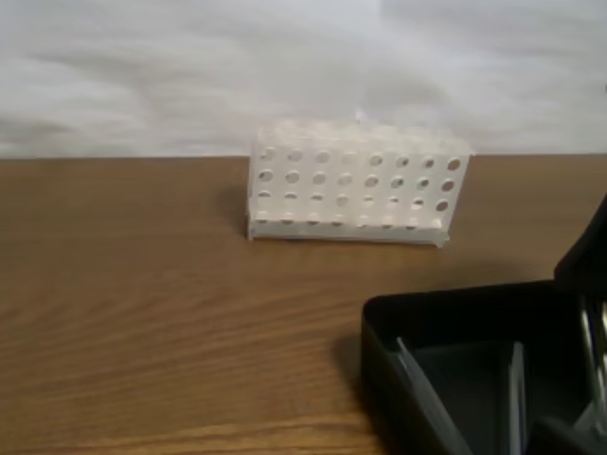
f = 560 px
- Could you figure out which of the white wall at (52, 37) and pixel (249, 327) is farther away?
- The white wall at (52, 37).
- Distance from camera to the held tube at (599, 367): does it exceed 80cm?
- No.
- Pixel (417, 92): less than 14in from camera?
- No.
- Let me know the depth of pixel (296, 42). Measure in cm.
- Around 60.3cm.
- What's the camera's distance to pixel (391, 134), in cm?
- Around 49.8cm.
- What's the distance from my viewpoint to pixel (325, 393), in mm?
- Around 345mm.
